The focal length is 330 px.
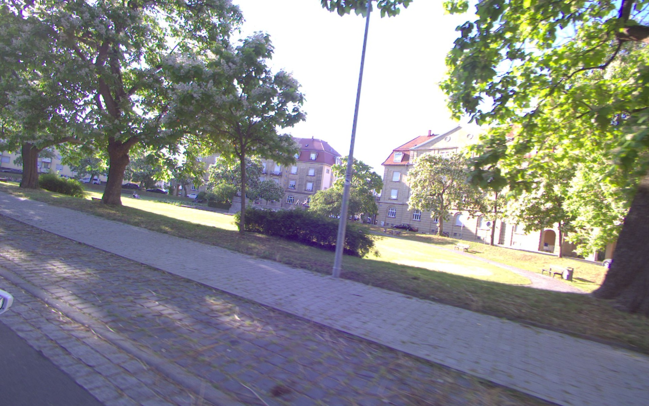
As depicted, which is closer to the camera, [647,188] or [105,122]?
[647,188]

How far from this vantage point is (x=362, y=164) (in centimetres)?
6183

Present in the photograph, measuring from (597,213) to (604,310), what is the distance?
55.6 ft

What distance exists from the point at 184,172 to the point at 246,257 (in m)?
7.85

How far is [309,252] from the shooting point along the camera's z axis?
9.37 m

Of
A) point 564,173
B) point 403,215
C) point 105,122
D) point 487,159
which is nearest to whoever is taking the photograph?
point 487,159

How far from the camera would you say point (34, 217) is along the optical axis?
11.0 m

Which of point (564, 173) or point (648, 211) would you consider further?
point (564, 173)

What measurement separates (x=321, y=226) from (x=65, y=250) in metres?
6.74

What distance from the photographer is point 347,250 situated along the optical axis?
35.3 ft

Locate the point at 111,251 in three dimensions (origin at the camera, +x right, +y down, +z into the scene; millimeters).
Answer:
(-4690, 831, 7274)

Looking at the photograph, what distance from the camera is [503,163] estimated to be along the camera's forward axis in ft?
35.6

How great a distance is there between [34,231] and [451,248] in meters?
37.5

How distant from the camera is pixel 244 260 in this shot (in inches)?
313

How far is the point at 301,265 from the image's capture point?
25.9 ft

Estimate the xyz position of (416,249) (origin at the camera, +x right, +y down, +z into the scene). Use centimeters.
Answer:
(819, 329, 3031)

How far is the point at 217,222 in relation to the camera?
3041cm

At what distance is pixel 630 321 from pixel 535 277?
16721mm

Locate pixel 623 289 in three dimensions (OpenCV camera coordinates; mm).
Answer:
(5472, 1367, 6143)

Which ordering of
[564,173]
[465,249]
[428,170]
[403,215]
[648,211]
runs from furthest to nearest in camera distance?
[403,215] > [428,170] > [465,249] > [564,173] > [648,211]

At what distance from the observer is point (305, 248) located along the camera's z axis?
1012 centimetres

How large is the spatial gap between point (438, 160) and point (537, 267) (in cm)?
2059

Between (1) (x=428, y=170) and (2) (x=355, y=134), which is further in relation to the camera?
(1) (x=428, y=170)
